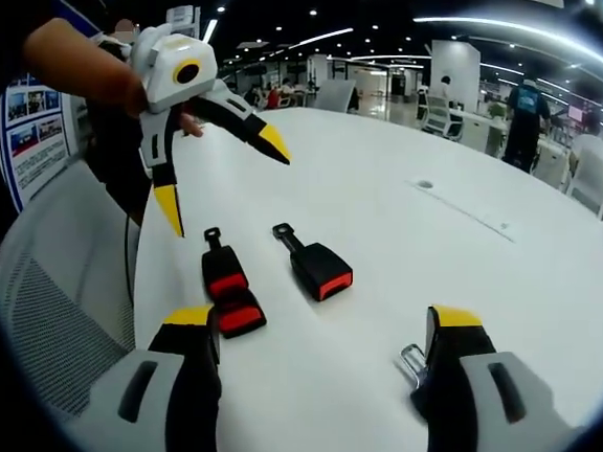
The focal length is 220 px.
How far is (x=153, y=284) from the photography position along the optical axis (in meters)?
0.266

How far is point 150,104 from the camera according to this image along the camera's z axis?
14.5 cm

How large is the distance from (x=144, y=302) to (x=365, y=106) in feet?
20.263

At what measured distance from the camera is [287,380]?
17.0cm

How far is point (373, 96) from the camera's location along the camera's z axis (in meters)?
5.084

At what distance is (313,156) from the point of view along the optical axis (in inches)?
25.17

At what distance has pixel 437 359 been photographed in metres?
0.094

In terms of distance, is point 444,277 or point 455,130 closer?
point 444,277

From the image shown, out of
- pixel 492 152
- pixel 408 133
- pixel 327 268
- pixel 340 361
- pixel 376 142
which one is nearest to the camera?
pixel 340 361

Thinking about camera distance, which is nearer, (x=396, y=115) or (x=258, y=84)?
(x=396, y=115)

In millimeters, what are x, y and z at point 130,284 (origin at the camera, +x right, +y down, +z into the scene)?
(-278, 99, 271)

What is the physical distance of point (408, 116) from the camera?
437.2 centimetres

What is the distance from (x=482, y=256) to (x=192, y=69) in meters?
0.450

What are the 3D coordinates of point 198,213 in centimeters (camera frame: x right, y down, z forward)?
(-20.9, -2.2, 41.5)

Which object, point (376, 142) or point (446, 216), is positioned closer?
point (446, 216)

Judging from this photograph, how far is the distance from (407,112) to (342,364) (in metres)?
5.826

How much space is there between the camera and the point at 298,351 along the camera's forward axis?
0.196 m

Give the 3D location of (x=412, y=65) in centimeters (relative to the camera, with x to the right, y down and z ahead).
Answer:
(304.0, -441.0, 433.5)

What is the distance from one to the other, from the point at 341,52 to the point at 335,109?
19.296 feet

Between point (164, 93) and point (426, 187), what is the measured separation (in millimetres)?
520

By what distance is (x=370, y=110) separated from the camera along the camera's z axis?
500.5cm

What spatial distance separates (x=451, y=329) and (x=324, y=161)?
560 millimetres

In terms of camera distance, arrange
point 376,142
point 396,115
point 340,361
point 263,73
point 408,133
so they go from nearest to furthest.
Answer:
point 340,361, point 376,142, point 408,133, point 396,115, point 263,73
